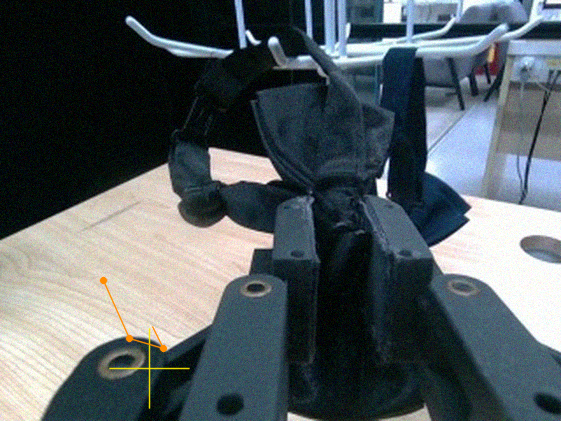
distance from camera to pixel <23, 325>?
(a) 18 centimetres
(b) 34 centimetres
b
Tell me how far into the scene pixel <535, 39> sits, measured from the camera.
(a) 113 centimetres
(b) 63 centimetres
a
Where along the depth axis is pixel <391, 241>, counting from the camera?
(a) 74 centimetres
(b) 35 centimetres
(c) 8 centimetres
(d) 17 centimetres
c
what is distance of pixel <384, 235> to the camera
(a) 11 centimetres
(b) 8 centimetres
b
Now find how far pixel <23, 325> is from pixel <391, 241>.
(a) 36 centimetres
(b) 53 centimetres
a
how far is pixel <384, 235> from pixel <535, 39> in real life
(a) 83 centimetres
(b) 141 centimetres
b
